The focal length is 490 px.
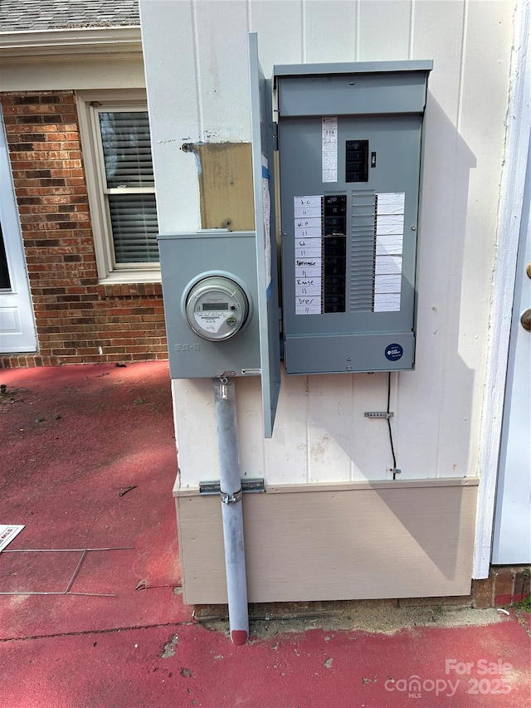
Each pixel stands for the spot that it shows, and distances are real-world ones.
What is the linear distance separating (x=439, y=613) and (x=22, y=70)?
19.5ft

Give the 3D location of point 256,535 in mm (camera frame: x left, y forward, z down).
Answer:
(38, 2090, 783)

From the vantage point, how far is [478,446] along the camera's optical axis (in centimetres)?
202

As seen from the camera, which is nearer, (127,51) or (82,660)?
(82,660)

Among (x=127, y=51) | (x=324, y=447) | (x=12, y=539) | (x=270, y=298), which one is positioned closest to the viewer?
(x=270, y=298)

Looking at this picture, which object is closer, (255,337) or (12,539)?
(255,337)

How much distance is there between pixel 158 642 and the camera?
2.10m

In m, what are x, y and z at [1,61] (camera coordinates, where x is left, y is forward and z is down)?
(2.68, 4.92, -2.96)

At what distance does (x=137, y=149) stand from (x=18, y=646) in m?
4.96

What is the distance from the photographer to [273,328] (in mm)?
1756

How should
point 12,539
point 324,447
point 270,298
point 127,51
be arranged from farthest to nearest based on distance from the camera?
point 127,51 → point 12,539 → point 324,447 → point 270,298

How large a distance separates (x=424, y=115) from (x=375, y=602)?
2000mm

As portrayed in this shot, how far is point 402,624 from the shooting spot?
2.13 metres

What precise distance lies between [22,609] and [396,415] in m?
1.98

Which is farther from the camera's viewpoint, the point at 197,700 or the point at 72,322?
the point at 72,322

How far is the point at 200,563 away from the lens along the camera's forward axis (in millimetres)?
2104

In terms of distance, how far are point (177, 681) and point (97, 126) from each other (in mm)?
5374

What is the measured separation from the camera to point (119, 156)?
553 cm

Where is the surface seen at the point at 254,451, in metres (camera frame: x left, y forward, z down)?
(0.05, 2.00, 0.40)

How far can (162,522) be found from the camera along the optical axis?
2912 mm

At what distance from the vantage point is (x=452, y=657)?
1968mm

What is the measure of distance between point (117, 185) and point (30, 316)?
185 cm

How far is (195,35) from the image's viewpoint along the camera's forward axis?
1.64 metres
